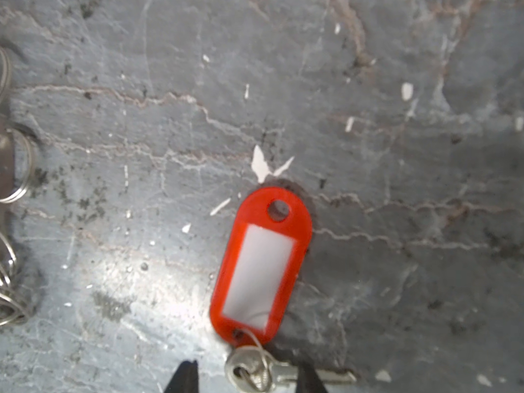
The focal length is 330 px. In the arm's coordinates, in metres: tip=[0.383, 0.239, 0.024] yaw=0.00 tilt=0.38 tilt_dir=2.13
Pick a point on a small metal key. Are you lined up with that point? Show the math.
Small metal key: pixel (254, 371)
Going straight down, the gripper lands at: (249, 355)
Offset right in the picture ≈ 0.002 m
Offset up in the picture ≈ -0.006 m
Picture right, in the arm's axes = (cos(yaw), sin(yaw)) = (cos(0.00), sin(0.00)) = (1.000, 0.000)
Picture up, in the arm's axes = (-sin(yaw), cos(yaw)) = (0.000, 1.000)
Move = offset right × picture right + offset up × picture up = 0.002 × (1.000, 0.000) + (-0.006) × (0.000, 1.000) = (0.002, -0.006) m
New position = tip + move = (0.383, 0.239) + (0.002, -0.006) = (0.385, 0.233) m
Length of the move = √(0.002² + (-0.006)²) = 0.006 m
Lined up (within 0.02 m)? 0.006 < 0.02, so yes
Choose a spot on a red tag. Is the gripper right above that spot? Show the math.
Red tag: pixel (271, 238)
Going straight down, the gripper lands at: (249, 355)
Offset right in the picture ≈ 0.007 m
Offset up in the picture ≈ 0.036 m
Picture right, in the arm's axes = (cos(yaw), sin(yaw)) = (cos(0.00), sin(0.00)) = (1.000, 0.000)
Picture up, in the arm's axes = (-sin(yaw), cos(yaw)) = (0.000, 1.000)
Move = offset right × picture right + offset up × picture up = 0.007 × (1.000, 0.000) + 0.036 × (0.000, 1.000) = (0.007, 0.036) m
New position = tip + move = (0.383, 0.239) + (0.007, 0.036) = (0.390, 0.275) m
Length of the move = √(0.007² + 0.036²) = 0.037 m
Lined up (within 0.02 m)? 0.037 ≥ 0.02, so no
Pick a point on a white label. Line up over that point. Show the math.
White label: pixel (258, 272)
Going straight down, the gripper lands at: (249, 355)
Offset right in the picture ≈ 0.003 m
Offset up in the picture ≈ 0.025 m
Picture right, in the arm's axes = (cos(yaw), sin(yaw)) = (cos(0.00), sin(0.00)) = (1.000, 0.000)
Picture up, in the arm's axes = (-sin(yaw), cos(yaw)) = (0.000, 1.000)
Move = offset right × picture right + offset up × picture up = 0.003 × (1.000, 0.000) + 0.025 × (0.000, 1.000) = (0.003, 0.025) m
New position = tip + move = (0.383, 0.239) + (0.003, 0.025) = (0.386, 0.264) m
Length of the move = √(0.003² + 0.025²) = 0.025 m
Lined up to begin with (within 0.02 m)? 0.025 ≥ 0.02, so no
